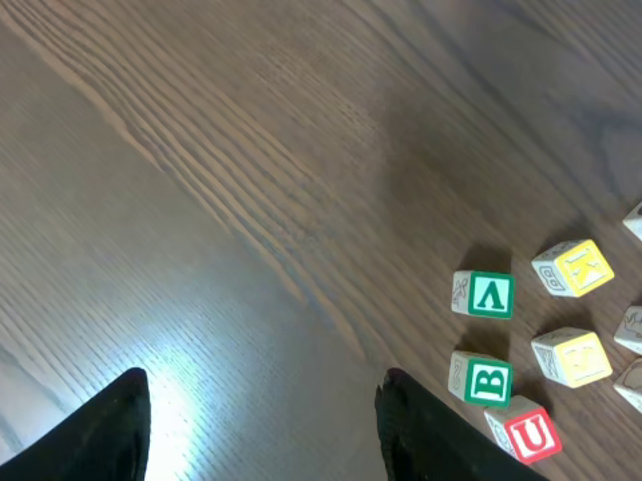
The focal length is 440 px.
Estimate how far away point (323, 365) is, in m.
0.329
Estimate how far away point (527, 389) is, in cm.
31.8
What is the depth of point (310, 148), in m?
0.342
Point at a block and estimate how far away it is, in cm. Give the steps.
Pixel: (567, 348)
Edges: (561, 329), (582, 385)
Size in pixels = sqrt((582 - 561)**2 + (385 - 329)**2) = 60 px
Real size ~ 3.9 cm
Depth = focal length * real size / size in pixels = 440 * 3.9 / 60 = 28.6 cm
